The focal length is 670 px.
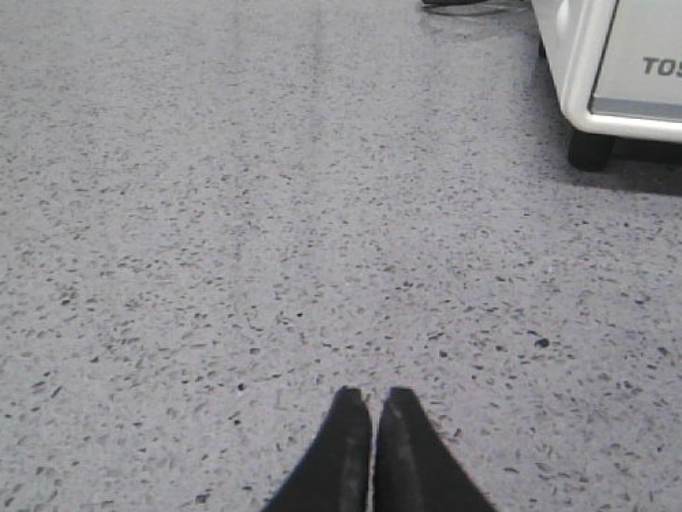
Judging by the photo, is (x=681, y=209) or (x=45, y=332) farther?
(x=681, y=209)

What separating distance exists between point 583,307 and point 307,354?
91mm

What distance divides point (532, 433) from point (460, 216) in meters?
0.105

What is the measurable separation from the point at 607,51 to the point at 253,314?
16.1cm

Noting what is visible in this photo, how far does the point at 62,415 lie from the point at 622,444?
144 mm

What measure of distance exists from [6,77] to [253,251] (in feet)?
0.688

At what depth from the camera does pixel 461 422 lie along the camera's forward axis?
17.7cm

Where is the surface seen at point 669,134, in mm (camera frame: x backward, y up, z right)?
(-252, 46, 125)

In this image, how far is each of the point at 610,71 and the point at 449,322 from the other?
0.119m

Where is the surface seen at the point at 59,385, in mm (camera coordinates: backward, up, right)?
(-186, -35, -75)

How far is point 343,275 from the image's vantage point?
0.748 feet

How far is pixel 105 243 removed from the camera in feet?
0.785

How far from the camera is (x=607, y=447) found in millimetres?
170

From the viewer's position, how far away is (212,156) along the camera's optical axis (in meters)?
0.294

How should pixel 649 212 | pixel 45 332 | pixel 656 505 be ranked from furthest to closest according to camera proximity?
pixel 649 212 → pixel 45 332 → pixel 656 505

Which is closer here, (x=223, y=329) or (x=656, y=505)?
(x=656, y=505)

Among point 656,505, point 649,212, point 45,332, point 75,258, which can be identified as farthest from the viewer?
point 649,212

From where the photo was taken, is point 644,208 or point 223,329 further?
point 644,208

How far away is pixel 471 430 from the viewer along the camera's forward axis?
6.89 inches

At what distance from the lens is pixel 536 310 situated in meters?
0.213

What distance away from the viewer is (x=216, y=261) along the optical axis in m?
0.233

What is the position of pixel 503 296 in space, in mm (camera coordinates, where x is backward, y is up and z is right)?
(-219, -13, 54)

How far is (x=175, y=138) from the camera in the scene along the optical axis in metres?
0.308
